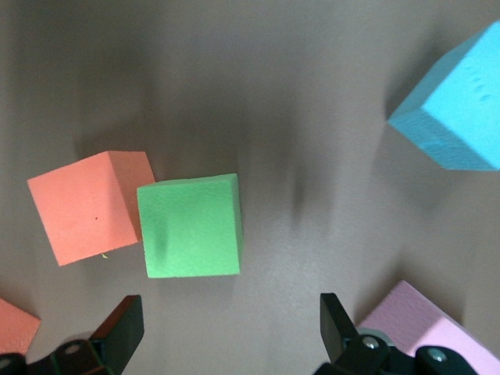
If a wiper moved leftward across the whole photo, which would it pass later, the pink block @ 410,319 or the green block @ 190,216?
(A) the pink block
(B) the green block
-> B
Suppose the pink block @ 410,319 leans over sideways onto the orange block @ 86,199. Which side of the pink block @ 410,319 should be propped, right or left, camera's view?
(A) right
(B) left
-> B
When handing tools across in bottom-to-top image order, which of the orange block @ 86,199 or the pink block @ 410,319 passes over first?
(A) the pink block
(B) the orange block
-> A
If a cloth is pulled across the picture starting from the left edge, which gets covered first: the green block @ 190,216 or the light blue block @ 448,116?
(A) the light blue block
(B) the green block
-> B
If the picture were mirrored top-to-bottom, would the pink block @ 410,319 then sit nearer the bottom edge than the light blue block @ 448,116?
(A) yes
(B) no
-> B
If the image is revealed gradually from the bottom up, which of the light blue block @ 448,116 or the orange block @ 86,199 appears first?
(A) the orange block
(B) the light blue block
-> A
